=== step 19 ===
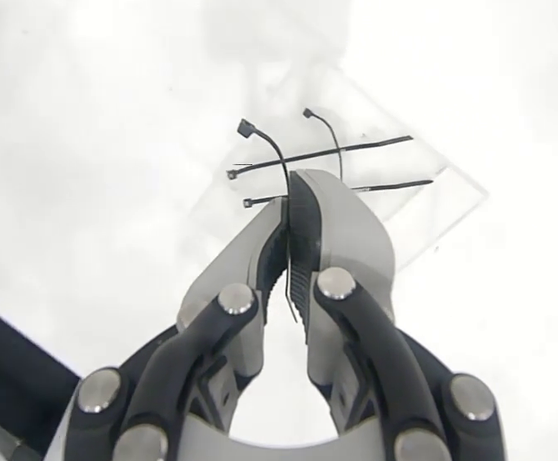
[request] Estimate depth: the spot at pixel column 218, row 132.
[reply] ~0.19 m
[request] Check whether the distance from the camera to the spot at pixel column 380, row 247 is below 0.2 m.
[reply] Yes
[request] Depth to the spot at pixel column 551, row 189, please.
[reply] ~0.18 m
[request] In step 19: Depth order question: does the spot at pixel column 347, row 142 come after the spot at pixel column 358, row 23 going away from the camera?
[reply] Yes
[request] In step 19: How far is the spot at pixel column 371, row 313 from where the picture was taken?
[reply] ~0.08 m
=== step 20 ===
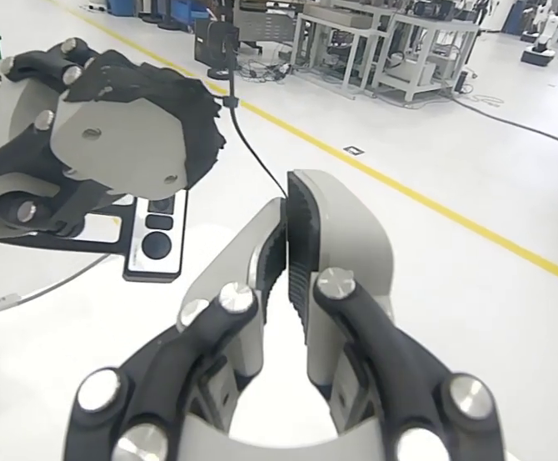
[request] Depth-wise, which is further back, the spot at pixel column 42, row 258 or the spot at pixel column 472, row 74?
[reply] The spot at pixel column 472, row 74
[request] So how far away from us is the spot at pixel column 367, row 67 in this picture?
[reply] ~3.74 m
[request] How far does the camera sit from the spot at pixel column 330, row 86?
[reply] ~3.78 m
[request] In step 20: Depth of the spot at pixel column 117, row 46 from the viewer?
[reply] ~3.65 m
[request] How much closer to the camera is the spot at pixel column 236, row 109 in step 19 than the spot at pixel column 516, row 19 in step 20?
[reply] 5.76 m
